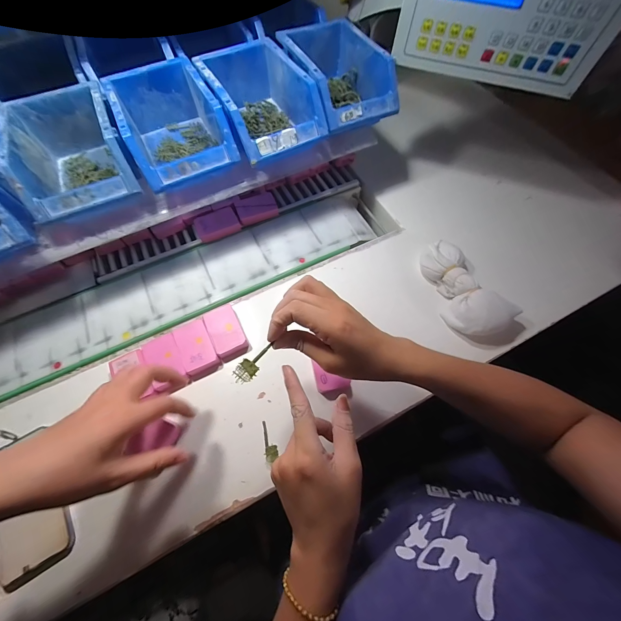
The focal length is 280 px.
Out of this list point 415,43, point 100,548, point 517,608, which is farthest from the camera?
point 415,43

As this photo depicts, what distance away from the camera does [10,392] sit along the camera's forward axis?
0.384m

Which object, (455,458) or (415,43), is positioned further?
(455,458)

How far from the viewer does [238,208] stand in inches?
19.78

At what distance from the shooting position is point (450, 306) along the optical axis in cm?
42.2

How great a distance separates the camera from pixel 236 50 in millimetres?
415

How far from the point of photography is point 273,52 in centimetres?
41.3

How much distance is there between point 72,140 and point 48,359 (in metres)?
0.318

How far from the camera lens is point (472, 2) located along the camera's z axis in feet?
1.132

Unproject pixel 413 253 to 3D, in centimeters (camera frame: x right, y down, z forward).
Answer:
(17.0, -9.4, 46.6)

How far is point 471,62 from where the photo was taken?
1.267 feet

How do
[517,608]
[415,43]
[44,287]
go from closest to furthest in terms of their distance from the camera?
[517,608], [415,43], [44,287]

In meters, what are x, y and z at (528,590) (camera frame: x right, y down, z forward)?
(0.143, 0.183, 0.184)

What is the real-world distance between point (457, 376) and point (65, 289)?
0.575 meters

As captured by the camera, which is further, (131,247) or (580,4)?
(131,247)

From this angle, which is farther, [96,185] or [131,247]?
[131,247]

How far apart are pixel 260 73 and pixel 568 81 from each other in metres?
0.432

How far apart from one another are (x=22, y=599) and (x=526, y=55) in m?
0.869

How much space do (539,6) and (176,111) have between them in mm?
498

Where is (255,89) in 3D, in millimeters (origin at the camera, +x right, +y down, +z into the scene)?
(-91, -365, 465)

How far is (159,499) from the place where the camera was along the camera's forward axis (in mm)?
332

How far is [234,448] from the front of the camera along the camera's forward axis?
1.166 feet

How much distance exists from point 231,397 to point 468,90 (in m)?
0.891
